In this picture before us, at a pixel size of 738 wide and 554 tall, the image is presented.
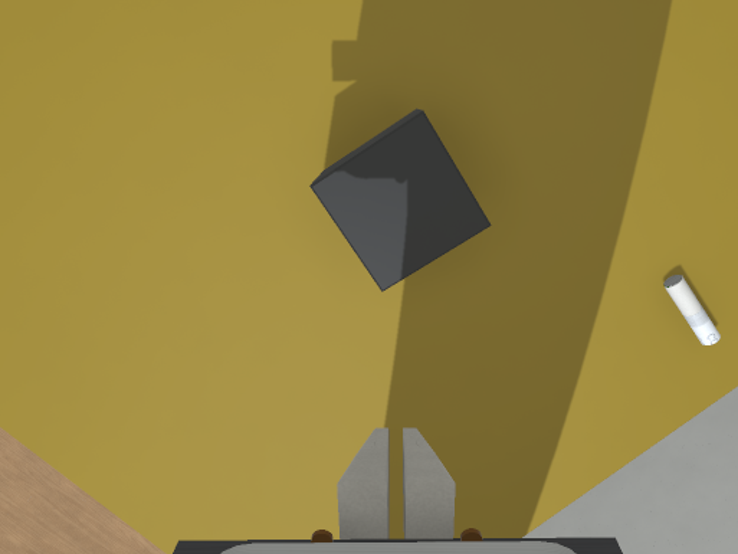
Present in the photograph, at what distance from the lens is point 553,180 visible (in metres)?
0.288

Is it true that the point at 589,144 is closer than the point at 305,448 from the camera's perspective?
Yes

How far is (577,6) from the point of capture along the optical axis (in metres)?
0.264

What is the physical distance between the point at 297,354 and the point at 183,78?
0.156 metres

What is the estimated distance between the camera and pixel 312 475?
1.137ft

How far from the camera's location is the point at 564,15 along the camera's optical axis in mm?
265

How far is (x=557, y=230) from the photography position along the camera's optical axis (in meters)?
0.296

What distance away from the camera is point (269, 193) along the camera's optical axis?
0.968 feet

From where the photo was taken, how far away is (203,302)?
0.314 m

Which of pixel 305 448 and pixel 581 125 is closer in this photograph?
pixel 581 125

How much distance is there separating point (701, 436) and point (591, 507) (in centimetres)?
16.2

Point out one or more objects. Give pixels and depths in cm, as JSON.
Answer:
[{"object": "battery", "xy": [692, 310], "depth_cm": 29.6}, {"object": "block", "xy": [400, 200], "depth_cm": 23.7}]

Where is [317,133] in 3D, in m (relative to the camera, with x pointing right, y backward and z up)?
(-0.026, -0.285, 0.072)

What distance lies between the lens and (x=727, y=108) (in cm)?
27.5

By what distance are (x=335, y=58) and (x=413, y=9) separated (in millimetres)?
43

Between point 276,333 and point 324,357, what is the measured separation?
30 mm

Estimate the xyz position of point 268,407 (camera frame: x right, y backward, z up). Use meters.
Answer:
(-0.060, -0.333, -0.078)
